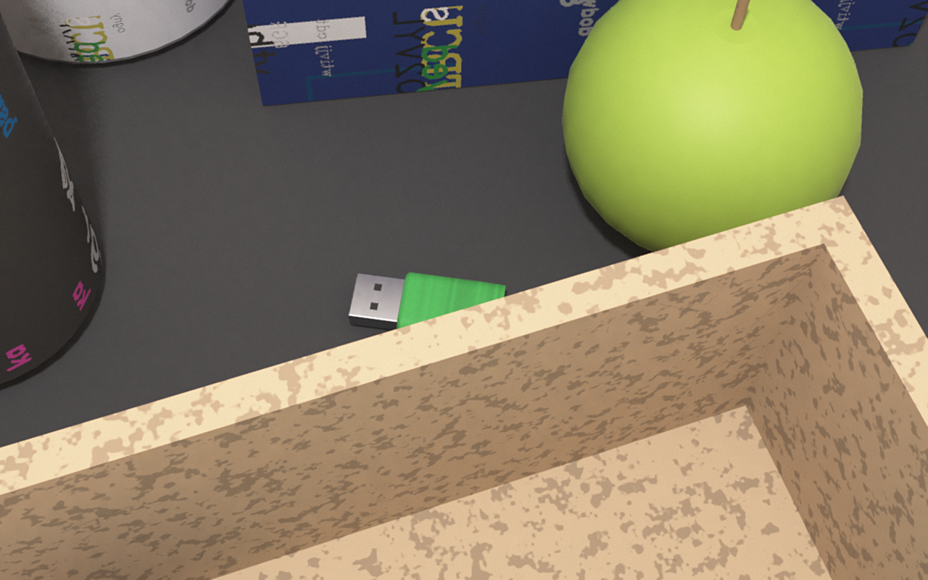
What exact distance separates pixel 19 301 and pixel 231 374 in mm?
53

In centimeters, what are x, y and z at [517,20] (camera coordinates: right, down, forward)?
(1.4, -6.8, 33.2)

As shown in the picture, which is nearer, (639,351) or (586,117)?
(639,351)

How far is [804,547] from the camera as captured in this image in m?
0.288

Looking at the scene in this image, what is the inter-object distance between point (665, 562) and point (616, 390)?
44 millimetres

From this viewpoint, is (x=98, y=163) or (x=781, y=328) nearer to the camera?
(x=781, y=328)

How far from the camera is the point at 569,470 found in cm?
29.6

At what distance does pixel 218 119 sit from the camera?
347mm

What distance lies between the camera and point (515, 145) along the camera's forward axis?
34.4cm

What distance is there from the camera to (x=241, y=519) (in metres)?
0.260

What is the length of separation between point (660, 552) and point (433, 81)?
5.46 inches

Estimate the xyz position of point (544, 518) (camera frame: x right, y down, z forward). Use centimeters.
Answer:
(1.8, 5.1, 29.0)

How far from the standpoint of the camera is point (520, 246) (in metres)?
0.329

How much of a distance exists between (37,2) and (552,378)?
0.564 ft

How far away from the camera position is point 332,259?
0.326m

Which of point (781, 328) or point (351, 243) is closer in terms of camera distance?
point (781, 328)

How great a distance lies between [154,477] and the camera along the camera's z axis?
0.754 ft

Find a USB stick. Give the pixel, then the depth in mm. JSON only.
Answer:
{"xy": [415, 299], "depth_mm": 312}
